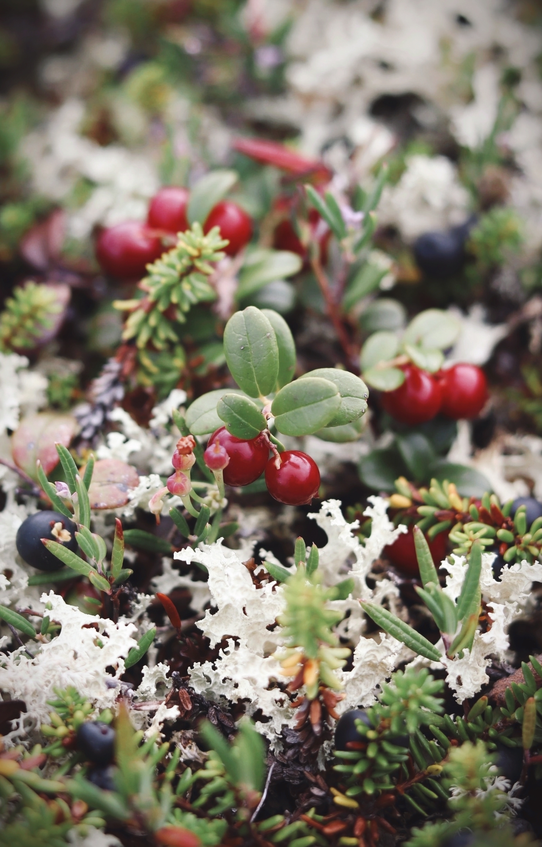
Physically, the narrow lance-shaped leaf near (x=401, y=631) is about 0.5 inches in length.
Of the red berry near (x=128, y=249) and the narrow lance-shaped leaf near (x=401, y=631), the camera is farther from the red berry.
The span of the red berry near (x=128, y=249) from edge to edge is 0.3 inches.
